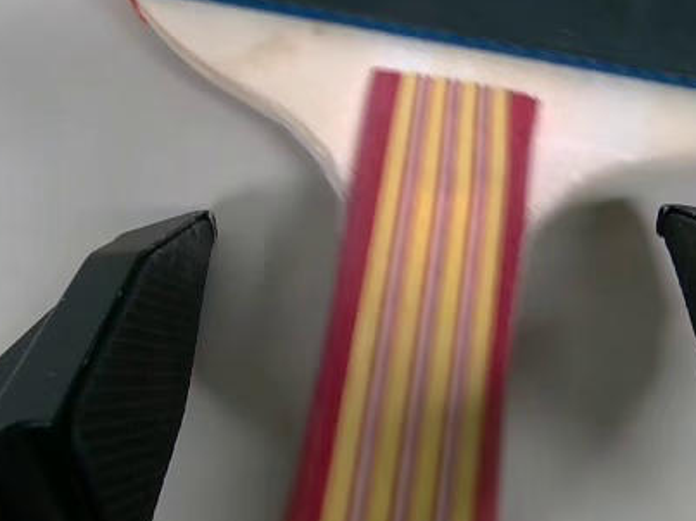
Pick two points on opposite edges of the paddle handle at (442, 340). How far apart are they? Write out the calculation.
Real span ≈ 2.4 cm
Edge pixels: (330, 321), (507, 352)
Apparent span = √((507 − 330)² + (352 − 321)²) = 180 px
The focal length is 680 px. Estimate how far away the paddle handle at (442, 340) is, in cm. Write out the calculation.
Depth = focal length × real span / apparent span = 680 × 2.4 / 180 = 9.1 cm
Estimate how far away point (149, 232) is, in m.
0.088
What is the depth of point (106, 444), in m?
0.065
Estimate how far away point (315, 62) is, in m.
0.108
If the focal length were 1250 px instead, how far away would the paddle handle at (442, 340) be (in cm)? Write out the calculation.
Depth = focal length × real span / apparent span = 1250 × 2.4 / 180 = 16.7 cm
